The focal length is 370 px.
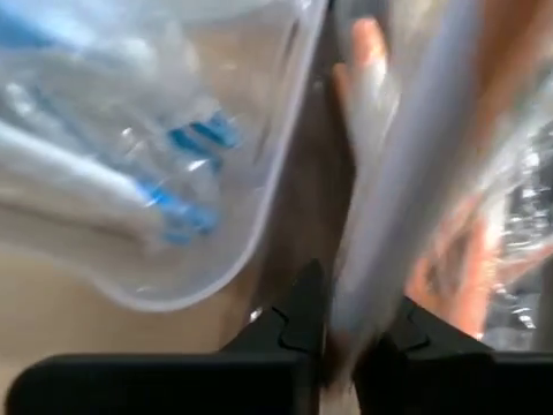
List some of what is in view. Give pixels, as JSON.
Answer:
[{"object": "orange toothbrush", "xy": [414, 173]}]

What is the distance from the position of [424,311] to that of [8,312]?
155 millimetres

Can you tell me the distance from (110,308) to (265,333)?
4.61 inches

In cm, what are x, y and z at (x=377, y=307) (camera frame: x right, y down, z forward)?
(2.0, 2.0, 7.2)

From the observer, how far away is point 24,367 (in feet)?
0.493

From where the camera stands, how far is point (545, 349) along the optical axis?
19.4 cm

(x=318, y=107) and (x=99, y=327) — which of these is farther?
(x=318, y=107)

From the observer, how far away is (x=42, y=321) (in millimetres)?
152

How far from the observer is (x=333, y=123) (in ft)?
0.591

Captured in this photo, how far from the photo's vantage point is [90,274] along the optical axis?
15.6cm

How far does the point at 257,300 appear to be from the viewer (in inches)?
6.71

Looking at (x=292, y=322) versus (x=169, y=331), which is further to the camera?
(x=169, y=331)

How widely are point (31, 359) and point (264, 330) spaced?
0.133 m

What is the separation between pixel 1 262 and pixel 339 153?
0.483 feet

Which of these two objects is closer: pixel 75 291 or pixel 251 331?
pixel 251 331

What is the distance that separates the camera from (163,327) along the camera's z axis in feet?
0.531

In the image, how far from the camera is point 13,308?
150 mm

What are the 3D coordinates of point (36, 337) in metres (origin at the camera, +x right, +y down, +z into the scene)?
(-0.094, 0.051, 0.151)
